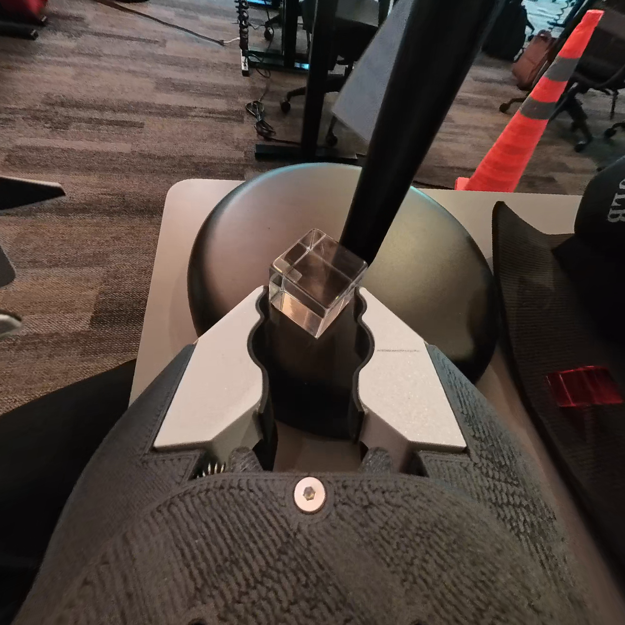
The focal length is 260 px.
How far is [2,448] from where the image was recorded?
0.256m

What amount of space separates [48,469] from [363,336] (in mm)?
351

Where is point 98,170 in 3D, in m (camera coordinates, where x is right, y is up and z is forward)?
(-0.959, 0.636, 1.177)

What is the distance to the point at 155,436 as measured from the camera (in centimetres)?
6.4

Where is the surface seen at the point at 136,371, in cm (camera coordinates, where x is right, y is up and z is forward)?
(-11.3, -3.8, 16.8)

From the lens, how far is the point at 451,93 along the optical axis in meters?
0.103

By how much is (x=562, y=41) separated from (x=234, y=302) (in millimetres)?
2910

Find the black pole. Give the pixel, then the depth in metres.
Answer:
(399, 135), 0.116 metres

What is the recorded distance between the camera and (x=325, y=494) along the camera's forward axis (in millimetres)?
51

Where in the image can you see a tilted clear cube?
(316, 282)

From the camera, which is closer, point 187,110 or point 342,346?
point 342,346

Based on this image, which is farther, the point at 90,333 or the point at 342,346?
the point at 90,333

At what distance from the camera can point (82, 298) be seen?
89.2 cm

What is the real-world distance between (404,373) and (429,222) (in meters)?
0.186

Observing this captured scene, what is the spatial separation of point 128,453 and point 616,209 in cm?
30.6

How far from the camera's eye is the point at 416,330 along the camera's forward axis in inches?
6.84

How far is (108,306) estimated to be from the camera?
89.3cm

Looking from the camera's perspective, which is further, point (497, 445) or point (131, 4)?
point (131, 4)

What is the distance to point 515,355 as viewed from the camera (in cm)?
19.8
